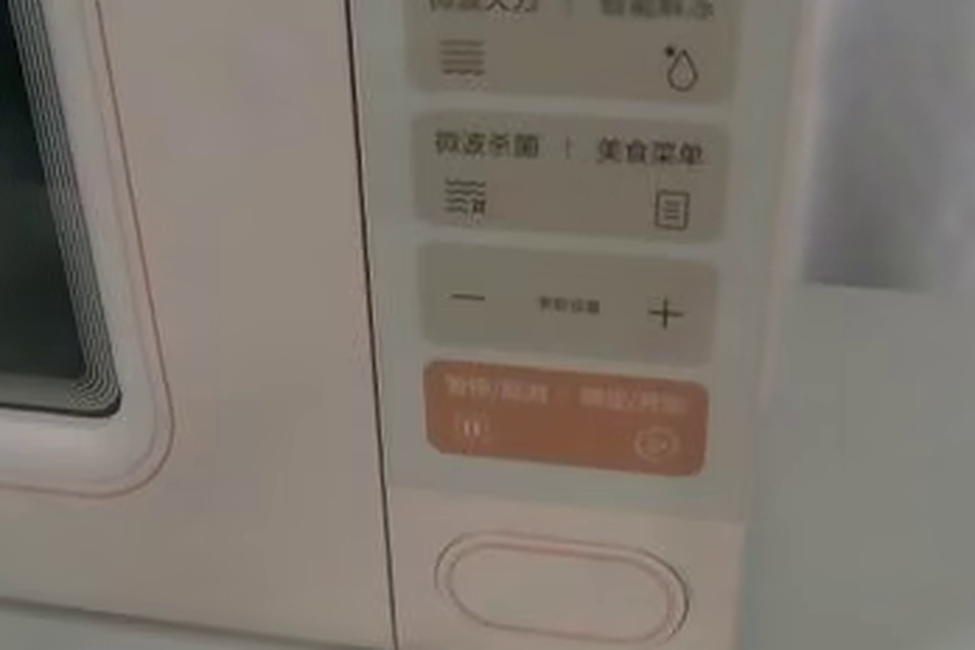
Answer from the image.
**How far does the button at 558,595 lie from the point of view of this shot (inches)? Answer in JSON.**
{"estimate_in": 9.9}

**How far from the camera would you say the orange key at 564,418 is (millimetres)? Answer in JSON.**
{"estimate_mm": 229}

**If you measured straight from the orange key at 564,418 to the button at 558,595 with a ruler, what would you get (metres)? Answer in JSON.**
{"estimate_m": 0.048}

